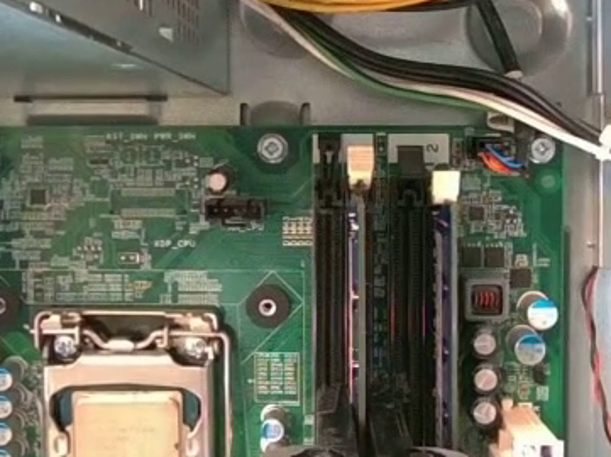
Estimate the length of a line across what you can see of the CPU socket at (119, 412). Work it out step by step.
Actual span ≈ 4.9 cm
Endpoints: (44, 417), (228, 405)
Apparent span = sqrt((228 - 44)^2 + (417 - 405)^2) = 184 px
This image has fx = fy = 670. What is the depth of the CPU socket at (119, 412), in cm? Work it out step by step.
Distance = focal length * actual span / apparent span = 670 * 4.9 / 184 = 17.8 cm
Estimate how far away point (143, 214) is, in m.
0.184
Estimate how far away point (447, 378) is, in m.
0.161
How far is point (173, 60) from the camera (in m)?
0.129
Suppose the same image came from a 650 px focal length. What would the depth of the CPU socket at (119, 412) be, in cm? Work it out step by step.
Distance = focal length * actual span / apparent span = 650 * 4.9 / 184 = 17.3 cm
